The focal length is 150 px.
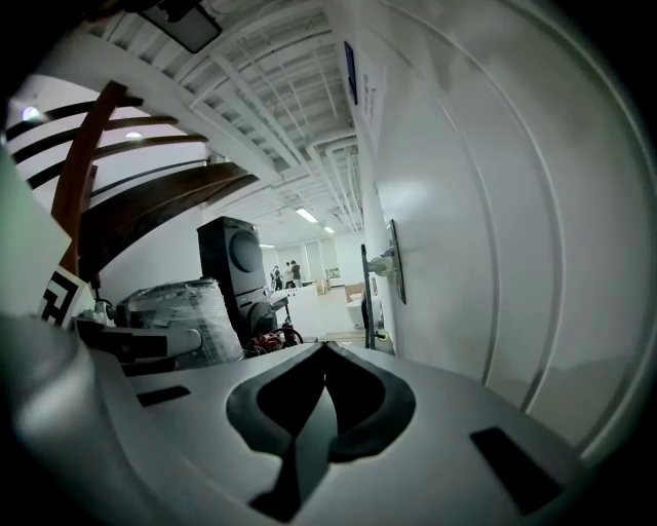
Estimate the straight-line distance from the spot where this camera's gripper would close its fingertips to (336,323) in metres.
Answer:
3.355

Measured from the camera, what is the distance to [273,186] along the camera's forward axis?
214.9 centimetres

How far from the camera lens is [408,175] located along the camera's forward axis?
0.314 m

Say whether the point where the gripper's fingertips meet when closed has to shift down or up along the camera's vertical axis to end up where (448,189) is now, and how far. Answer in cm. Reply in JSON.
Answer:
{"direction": "up", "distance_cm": 16.5}

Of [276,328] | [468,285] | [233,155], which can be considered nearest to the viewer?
[468,285]

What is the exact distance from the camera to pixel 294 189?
9.181ft

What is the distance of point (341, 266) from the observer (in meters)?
6.198

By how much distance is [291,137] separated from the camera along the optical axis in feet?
4.883

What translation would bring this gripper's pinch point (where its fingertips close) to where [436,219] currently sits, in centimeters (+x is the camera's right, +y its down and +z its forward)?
(20.8, -13.4, 13.4)

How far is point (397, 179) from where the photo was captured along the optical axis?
0.389m

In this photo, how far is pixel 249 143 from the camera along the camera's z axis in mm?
1363

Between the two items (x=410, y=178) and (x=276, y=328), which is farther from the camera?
(x=276, y=328)

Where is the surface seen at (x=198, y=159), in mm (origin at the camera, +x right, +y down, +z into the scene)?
(-2429, -1998, 2130)

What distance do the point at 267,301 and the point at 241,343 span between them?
59.6 cm

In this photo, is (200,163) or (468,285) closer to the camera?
(468,285)

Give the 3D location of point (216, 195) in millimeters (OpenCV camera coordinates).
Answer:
(-1783, -1116, 2099)

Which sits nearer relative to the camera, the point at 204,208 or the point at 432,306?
the point at 432,306

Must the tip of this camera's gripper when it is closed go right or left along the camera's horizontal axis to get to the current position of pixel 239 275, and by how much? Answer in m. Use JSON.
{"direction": "left", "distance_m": 0.885}

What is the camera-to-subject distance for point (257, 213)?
347.9 cm

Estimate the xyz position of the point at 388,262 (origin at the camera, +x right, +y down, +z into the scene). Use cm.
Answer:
(40.0, -1.1, 94.9)

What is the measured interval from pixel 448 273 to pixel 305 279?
624.9 centimetres

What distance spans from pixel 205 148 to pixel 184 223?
1690 mm

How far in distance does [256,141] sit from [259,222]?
275.1 centimetres

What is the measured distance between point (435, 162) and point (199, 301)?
1238mm

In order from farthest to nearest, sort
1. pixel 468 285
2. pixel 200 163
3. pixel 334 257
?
pixel 334 257, pixel 200 163, pixel 468 285

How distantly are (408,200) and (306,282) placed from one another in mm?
6146

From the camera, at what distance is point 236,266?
1466 millimetres
